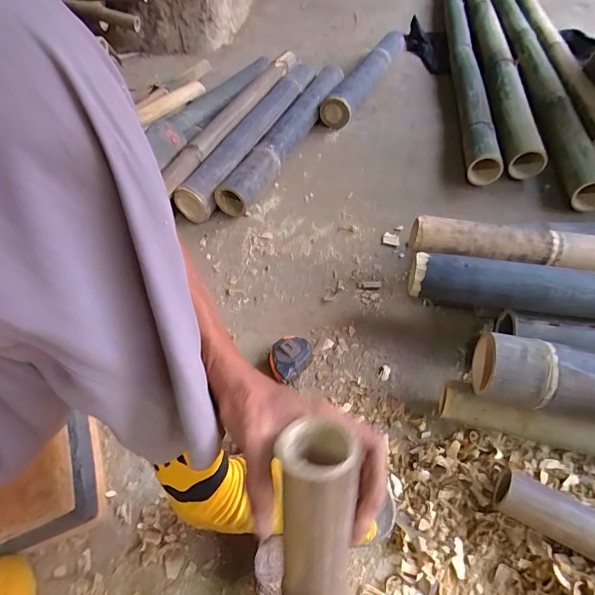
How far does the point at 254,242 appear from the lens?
2.532 feet

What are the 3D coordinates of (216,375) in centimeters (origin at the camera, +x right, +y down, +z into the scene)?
(-5.9, 5.7, 29.0)

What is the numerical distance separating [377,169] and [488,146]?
0.231 meters

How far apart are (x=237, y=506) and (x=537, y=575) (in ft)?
1.033

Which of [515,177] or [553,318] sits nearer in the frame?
[553,318]

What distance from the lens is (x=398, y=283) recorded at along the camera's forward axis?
0.672 metres

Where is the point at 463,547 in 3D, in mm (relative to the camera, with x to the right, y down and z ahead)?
(182, 276, 439)

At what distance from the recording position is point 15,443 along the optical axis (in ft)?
1.079

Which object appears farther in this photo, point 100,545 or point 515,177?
point 515,177

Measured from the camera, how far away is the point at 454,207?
786 millimetres

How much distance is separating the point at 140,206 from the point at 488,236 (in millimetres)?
509

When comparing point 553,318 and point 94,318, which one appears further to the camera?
point 553,318

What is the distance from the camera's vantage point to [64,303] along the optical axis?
0.609ft

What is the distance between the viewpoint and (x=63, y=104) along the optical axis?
0.152 m

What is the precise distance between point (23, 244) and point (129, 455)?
44.4cm

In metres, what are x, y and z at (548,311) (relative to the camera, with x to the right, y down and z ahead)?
(0.324, 0.019, 0.514)

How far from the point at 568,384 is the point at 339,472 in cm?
33.2

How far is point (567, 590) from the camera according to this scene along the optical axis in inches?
15.23

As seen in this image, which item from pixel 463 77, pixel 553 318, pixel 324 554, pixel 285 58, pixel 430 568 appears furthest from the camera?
pixel 463 77

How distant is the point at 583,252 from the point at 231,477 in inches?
21.19

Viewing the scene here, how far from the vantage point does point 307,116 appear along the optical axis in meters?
0.959

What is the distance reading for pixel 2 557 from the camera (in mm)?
430

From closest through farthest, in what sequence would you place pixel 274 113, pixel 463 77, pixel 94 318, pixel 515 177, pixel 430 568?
1. pixel 94 318
2. pixel 430 568
3. pixel 515 177
4. pixel 274 113
5. pixel 463 77
